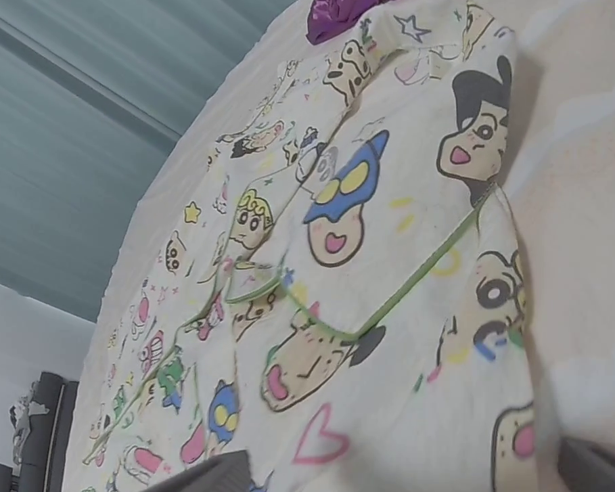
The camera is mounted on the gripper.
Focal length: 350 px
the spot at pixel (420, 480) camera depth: 7.0 cm.
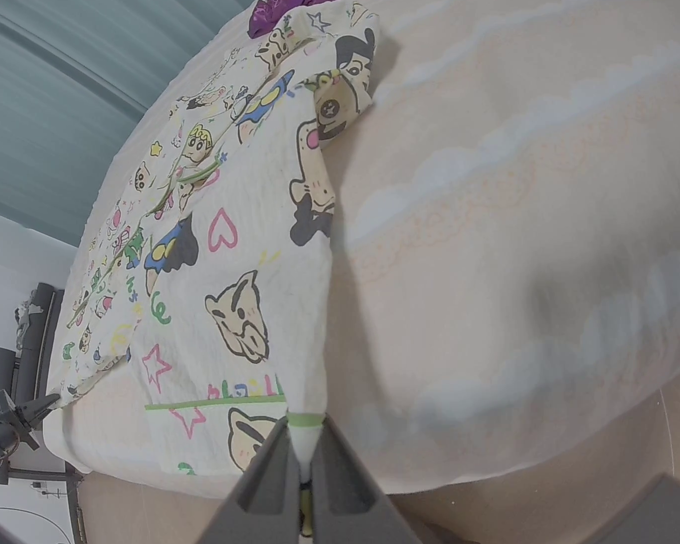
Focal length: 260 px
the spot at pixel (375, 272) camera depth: 9.7 cm.
